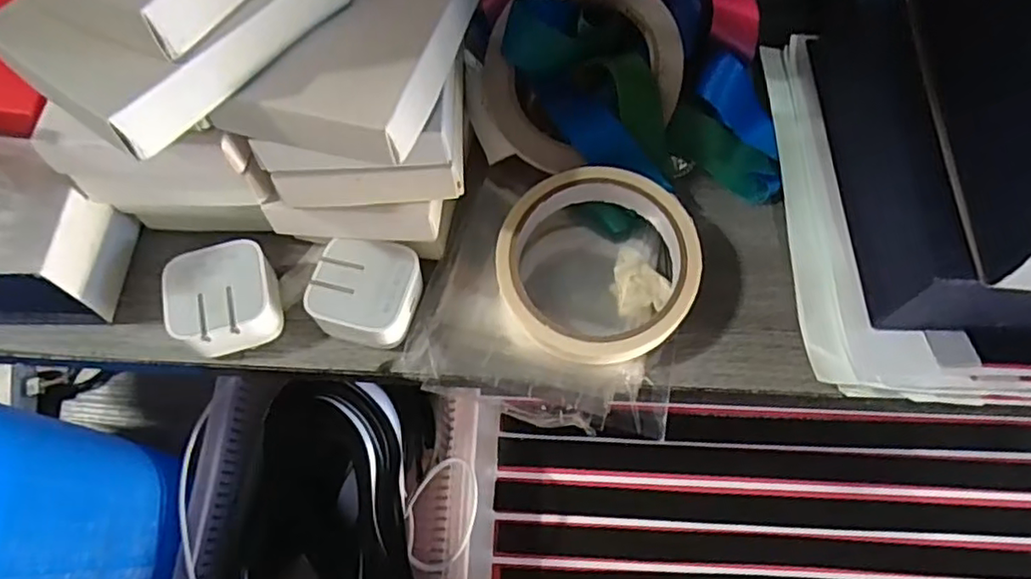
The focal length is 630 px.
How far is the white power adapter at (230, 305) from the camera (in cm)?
29.5
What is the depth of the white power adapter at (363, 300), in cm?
29.9
